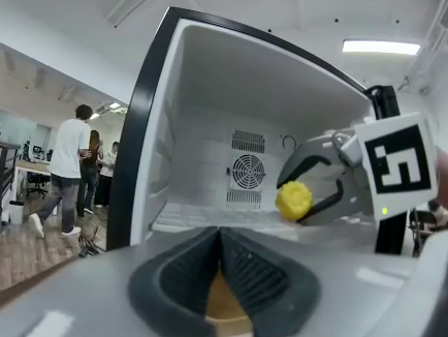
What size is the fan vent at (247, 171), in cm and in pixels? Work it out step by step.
Physical size ~ 8.1 cm
Edges: (239, 158), (257, 186)
Size in the image = sqrt((257 - 239)**2 + (186 - 158)**2) = 33 px
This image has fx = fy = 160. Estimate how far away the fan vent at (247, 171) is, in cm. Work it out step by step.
Distance from the camera = focal length * physical size / size in the image = 160 * 8.1 / 33 = 39.3 cm
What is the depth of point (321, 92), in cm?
24.3
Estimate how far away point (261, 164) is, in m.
0.379
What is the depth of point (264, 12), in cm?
172.4
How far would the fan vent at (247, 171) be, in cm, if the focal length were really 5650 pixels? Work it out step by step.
Distance from the camera = focal length * physical size / size in the image = 5650 * 8.1 / 33 = 1386.8 cm
